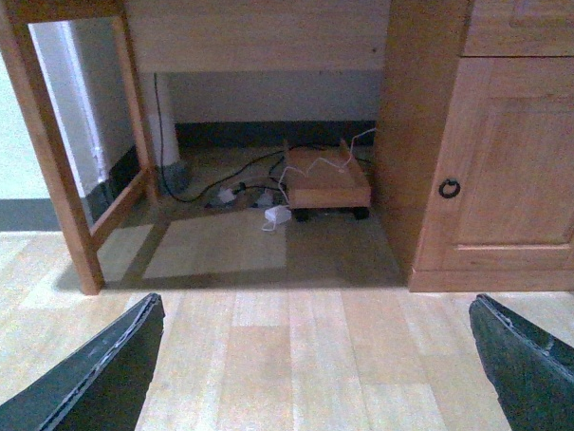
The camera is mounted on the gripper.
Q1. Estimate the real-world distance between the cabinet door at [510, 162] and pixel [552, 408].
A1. 78.8 cm

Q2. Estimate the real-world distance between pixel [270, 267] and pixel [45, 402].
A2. 93.9 cm

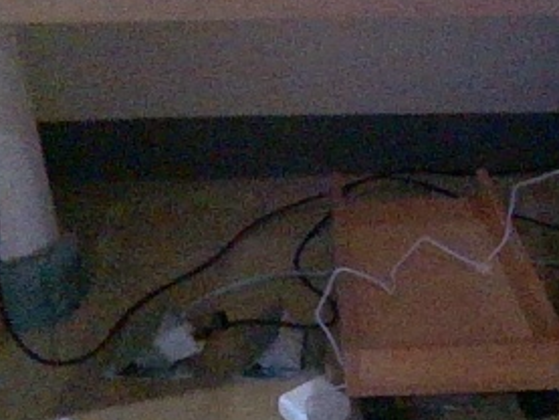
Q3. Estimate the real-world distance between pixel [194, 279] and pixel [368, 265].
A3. 26.3 cm

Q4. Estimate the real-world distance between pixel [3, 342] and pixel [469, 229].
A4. 66.2 cm

